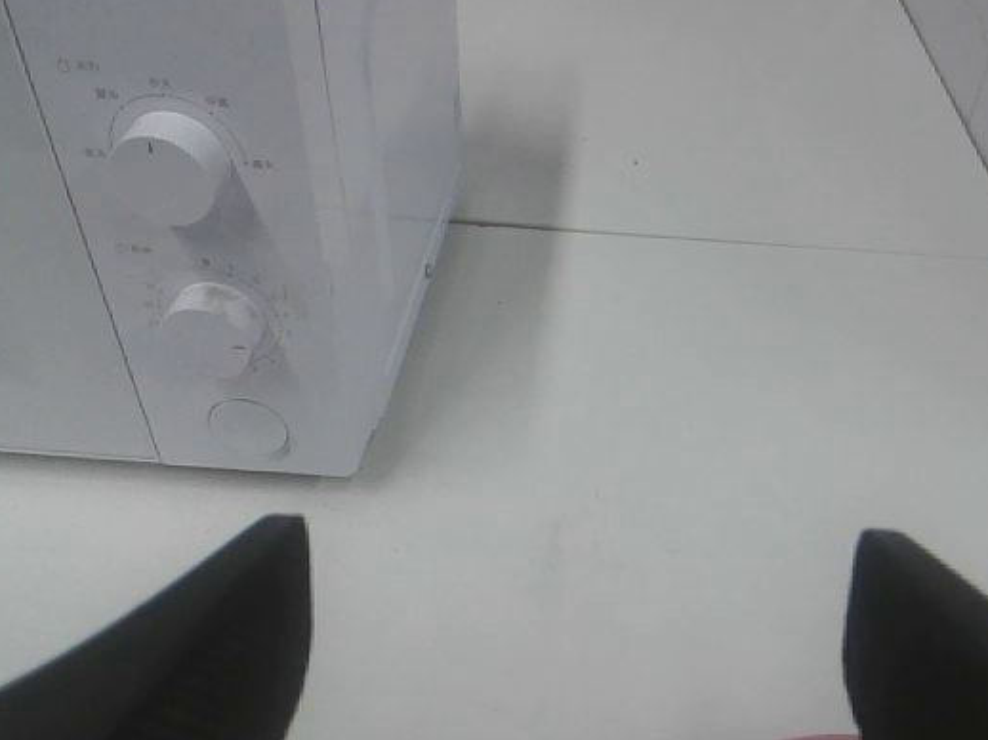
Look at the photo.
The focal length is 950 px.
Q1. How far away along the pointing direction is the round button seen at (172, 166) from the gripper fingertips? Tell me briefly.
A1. 22.9 cm.

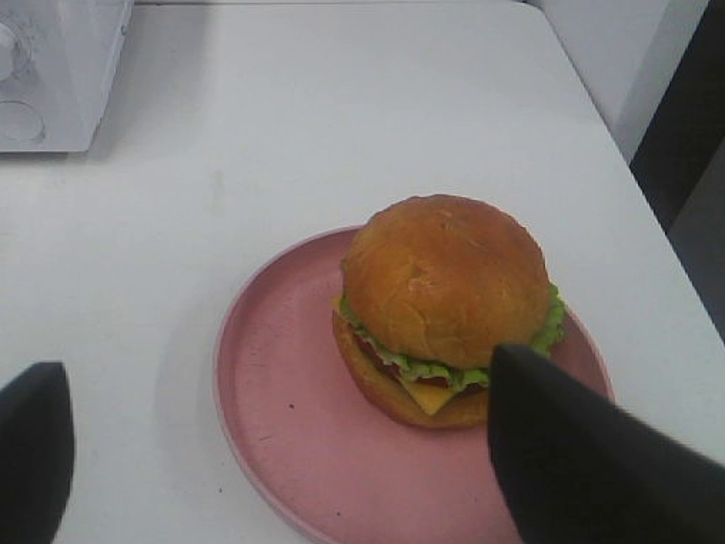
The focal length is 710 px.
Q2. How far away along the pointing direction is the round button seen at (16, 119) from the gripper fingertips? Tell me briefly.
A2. 39.9 cm.

